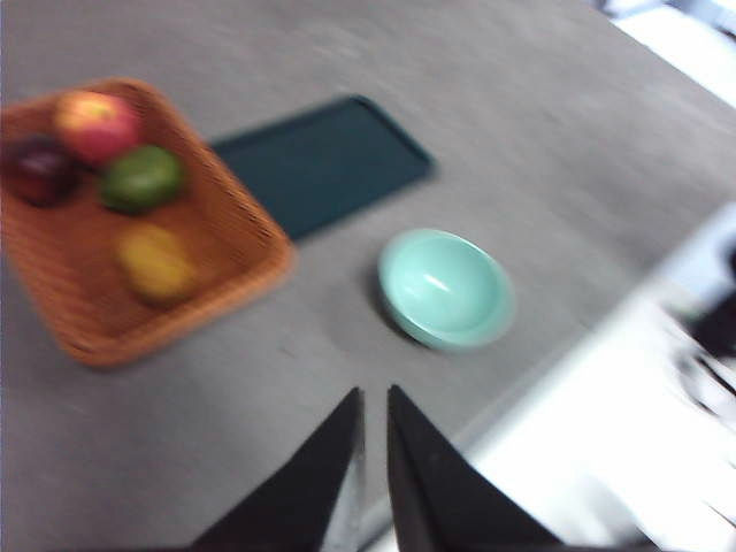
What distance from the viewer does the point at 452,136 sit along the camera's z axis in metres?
0.71

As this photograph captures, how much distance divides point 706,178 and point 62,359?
838 mm

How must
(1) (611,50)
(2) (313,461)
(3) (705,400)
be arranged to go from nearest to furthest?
(2) (313,461), (3) (705,400), (1) (611,50)

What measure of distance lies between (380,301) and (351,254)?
0.209ft

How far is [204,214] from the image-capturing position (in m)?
0.52

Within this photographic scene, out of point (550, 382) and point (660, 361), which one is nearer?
point (550, 382)

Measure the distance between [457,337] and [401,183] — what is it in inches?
8.76

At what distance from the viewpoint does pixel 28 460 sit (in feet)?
1.27

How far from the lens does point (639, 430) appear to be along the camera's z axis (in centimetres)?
49.7

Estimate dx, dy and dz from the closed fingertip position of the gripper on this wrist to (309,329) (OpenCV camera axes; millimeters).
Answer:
(-65, 20, 372)

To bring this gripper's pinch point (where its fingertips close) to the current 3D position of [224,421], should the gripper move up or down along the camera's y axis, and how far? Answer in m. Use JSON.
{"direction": "down", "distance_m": 0.089}

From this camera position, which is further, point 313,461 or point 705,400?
point 705,400

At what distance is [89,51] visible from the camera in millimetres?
661

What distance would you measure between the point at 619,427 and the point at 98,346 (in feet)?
1.50

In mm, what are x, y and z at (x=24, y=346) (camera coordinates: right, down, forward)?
(-292, 58, 435)

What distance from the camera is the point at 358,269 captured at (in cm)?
54.8

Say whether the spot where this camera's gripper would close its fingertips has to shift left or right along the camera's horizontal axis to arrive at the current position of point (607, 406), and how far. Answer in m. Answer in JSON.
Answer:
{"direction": "right", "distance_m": 0.222}

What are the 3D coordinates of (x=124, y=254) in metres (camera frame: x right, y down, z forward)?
(-0.209, -0.019, 0.435)

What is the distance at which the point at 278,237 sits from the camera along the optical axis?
0.47 metres

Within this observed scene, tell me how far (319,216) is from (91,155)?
226mm

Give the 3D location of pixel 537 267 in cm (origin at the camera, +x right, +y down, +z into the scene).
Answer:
(18.4, -1.1, 59.9)

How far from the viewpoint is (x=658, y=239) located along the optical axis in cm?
66.5

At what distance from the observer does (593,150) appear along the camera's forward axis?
2.461 feet

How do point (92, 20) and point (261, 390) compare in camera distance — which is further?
point (92, 20)

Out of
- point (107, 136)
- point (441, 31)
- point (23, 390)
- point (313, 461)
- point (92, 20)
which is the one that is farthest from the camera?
point (441, 31)

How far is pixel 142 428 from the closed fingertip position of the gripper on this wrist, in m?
0.36
